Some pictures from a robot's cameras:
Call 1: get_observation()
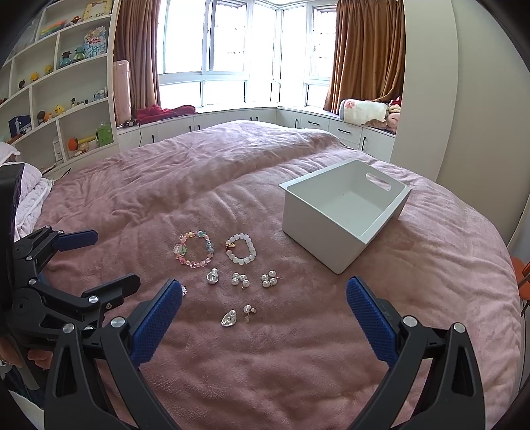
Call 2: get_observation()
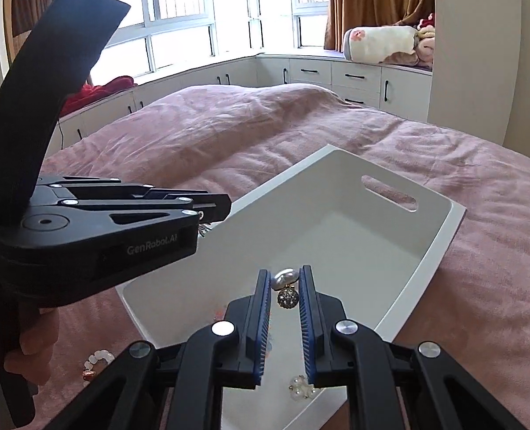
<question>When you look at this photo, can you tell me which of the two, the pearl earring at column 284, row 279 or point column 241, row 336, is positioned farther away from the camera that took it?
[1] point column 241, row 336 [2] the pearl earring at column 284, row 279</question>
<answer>[2]</answer>
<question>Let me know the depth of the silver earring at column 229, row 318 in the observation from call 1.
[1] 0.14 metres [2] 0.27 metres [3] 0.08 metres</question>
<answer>[2]</answer>
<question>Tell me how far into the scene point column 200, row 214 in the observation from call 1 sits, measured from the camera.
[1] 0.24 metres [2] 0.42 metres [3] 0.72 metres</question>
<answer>[2]</answer>
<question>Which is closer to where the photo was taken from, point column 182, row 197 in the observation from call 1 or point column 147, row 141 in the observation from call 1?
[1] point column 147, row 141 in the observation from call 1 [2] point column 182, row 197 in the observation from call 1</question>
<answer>[2]</answer>
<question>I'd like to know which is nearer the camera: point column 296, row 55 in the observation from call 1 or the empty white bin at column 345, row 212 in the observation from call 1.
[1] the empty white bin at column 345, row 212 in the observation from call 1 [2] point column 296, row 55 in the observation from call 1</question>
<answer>[1]</answer>
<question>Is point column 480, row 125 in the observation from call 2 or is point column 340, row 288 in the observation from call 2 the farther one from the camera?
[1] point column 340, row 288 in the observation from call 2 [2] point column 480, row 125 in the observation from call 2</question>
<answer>[2]</answer>
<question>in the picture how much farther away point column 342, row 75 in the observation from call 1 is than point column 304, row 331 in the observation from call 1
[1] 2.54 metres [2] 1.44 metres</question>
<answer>[2]</answer>
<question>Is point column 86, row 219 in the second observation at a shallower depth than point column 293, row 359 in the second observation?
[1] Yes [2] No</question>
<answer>[1]</answer>
